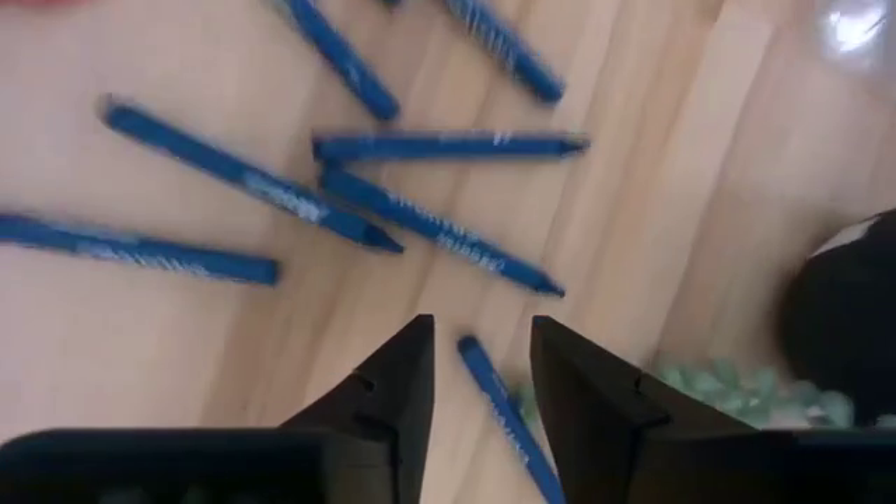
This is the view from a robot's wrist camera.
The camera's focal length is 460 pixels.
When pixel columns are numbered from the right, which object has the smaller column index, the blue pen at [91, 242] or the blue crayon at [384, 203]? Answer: the blue crayon
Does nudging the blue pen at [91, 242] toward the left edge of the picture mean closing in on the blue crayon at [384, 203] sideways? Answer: no
